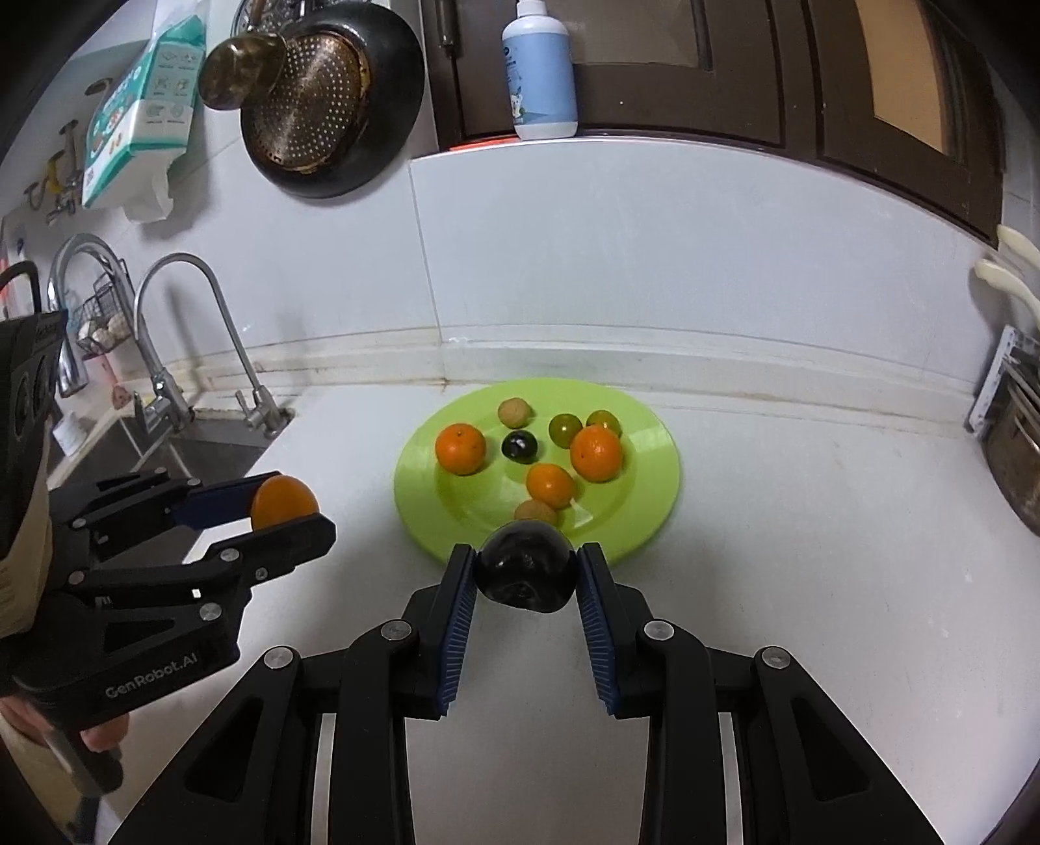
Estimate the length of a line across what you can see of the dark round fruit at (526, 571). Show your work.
True span ≈ 2.6 cm
Endpoints: (519, 609), (536, 521)
Apparent span = sqrt((536 - 519)^2 + (609 - 521)^2) = 90 px
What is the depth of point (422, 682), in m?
0.066
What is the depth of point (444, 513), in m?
0.277
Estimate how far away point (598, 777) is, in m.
0.145
